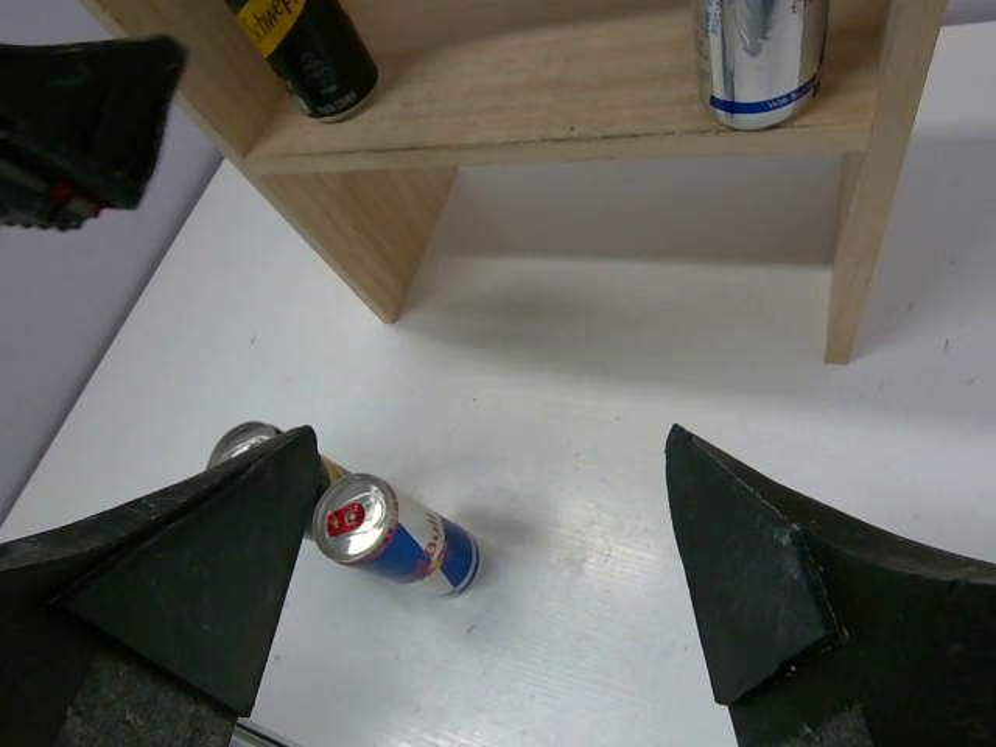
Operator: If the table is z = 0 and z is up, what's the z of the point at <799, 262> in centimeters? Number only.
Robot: 0.0
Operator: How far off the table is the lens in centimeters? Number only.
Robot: 42.7
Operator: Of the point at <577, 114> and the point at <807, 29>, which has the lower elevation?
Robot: point at <577, 114>
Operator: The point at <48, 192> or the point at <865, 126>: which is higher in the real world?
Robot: point at <48, 192>
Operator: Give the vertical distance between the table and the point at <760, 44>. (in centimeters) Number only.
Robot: 25.6
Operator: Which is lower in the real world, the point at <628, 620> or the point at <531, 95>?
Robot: point at <628, 620>
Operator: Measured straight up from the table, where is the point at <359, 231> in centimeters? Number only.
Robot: 9.1
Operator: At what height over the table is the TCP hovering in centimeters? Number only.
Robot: 29.7
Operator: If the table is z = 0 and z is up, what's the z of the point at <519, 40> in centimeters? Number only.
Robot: 21.2
